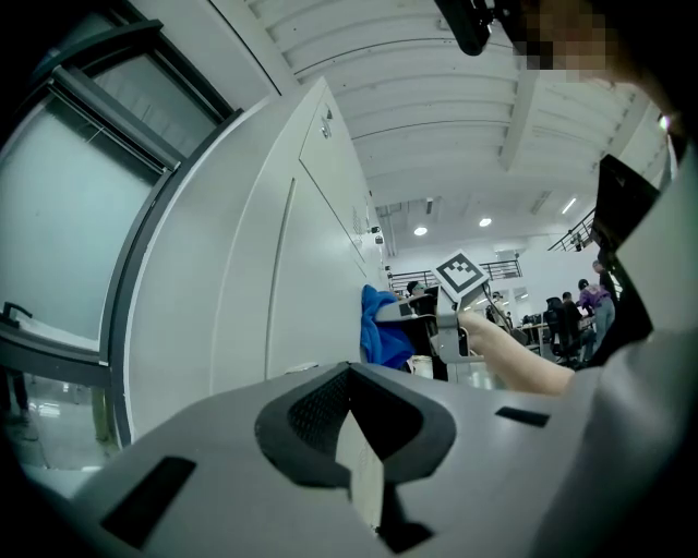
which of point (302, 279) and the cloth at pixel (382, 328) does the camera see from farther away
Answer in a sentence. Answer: Between point (302, 279) and the cloth at pixel (382, 328), the greater distance from the camera belongs to the cloth at pixel (382, 328).
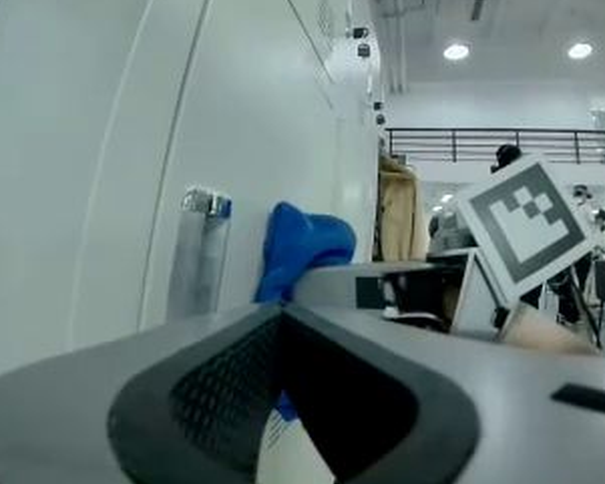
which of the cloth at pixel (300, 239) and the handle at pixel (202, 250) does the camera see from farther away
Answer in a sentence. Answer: Between the cloth at pixel (300, 239) and the handle at pixel (202, 250), the greater distance from the camera belongs to the cloth.
